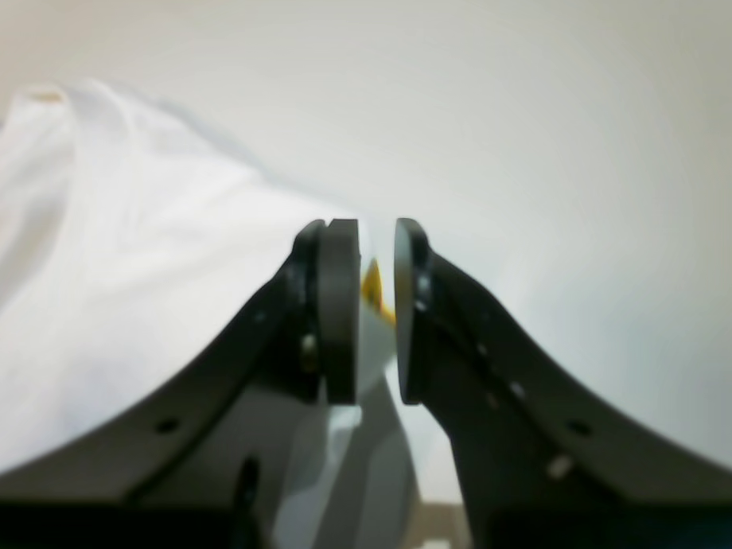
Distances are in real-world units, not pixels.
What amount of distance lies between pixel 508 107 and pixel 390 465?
0.571 feet

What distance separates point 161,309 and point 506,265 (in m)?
0.151

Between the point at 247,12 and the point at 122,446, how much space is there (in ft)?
0.753

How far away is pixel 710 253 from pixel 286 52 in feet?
0.730

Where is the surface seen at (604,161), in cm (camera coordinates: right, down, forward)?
(11.4, -5.4, 20.0)

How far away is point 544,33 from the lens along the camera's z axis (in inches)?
8.55

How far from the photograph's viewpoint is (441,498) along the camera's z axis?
17.9 cm

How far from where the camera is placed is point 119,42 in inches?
8.72

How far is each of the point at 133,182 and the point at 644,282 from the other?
0.234m

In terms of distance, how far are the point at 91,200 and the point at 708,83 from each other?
0.303 metres

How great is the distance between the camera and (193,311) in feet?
0.635

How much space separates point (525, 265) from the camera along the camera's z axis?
190mm

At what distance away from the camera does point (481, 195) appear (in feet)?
0.651

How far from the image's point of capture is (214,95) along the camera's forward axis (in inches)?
8.42

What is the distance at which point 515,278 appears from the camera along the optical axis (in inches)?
7.42

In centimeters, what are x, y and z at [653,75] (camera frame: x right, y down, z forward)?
(14.7, -10.1, 21.0)

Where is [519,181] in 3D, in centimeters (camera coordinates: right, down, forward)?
(7.2, -4.3, 19.9)

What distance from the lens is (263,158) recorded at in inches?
8.14
